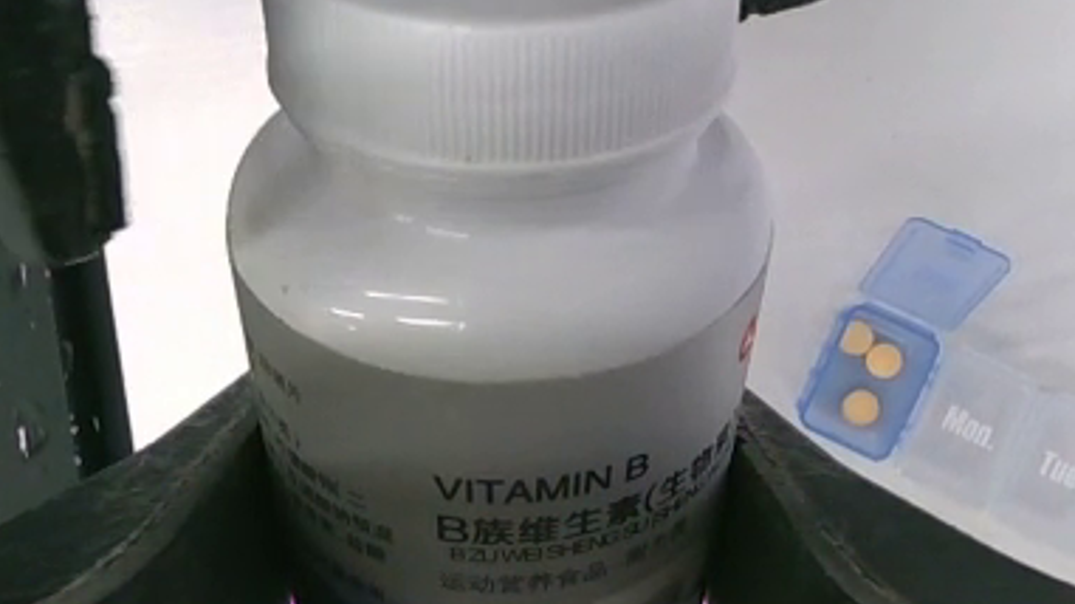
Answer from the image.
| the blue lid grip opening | 28mm |
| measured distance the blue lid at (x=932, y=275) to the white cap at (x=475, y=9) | 240mm |
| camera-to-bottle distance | 83mm |
